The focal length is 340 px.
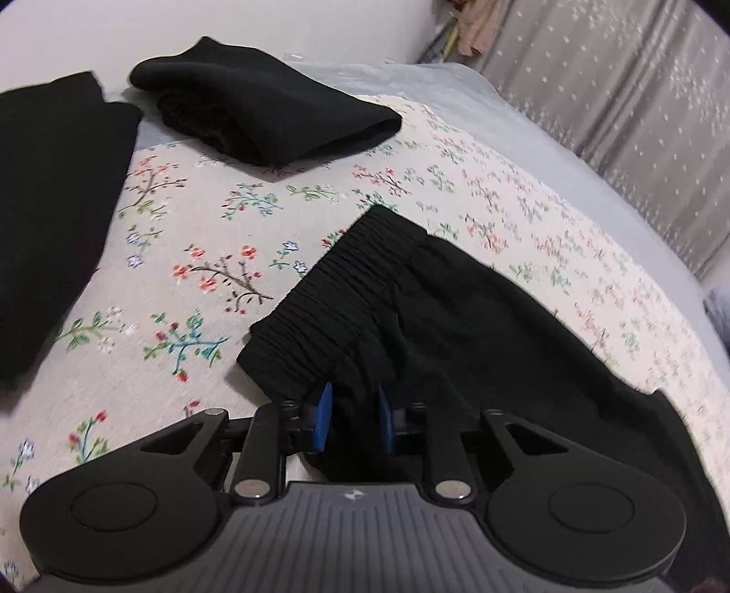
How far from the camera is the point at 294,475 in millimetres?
127

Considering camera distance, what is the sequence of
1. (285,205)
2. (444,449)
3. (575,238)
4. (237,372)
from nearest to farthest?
(444,449) → (237,372) → (285,205) → (575,238)

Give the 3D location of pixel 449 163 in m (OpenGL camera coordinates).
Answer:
(0.116, 0.183, -0.381)

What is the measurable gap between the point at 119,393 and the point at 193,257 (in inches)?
3.56

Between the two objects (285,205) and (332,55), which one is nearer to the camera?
(285,205)

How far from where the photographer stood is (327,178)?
10.89 inches

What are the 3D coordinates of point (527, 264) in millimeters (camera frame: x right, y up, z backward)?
(170, 46, -304)

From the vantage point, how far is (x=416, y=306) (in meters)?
0.181

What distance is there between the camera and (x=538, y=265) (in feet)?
1.015

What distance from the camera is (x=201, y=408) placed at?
0.135m

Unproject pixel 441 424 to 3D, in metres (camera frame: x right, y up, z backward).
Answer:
(0.024, -0.032, -0.088)

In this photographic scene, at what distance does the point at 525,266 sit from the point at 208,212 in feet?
0.926

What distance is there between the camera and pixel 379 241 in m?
0.200

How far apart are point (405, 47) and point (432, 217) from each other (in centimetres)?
204.8

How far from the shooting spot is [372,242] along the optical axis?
0.198 m

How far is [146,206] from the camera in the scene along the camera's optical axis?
0.612 feet

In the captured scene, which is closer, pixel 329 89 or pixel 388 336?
pixel 388 336

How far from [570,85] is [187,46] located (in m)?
2.081

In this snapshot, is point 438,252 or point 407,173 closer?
point 438,252

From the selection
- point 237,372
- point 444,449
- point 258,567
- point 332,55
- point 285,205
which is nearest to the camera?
point 258,567

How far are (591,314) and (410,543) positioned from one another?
34.7cm

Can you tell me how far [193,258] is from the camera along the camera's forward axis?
17.9cm

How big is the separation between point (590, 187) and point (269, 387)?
955mm
